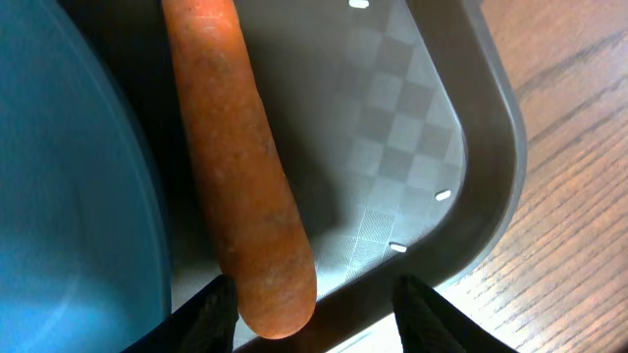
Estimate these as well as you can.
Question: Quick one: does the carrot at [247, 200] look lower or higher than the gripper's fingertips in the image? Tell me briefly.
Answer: In the image, the carrot at [247, 200] appears higher than the gripper's fingertips.

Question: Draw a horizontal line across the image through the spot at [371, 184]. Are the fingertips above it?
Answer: No.

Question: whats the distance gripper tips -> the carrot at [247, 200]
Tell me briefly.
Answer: Looks like 3.3 cm.

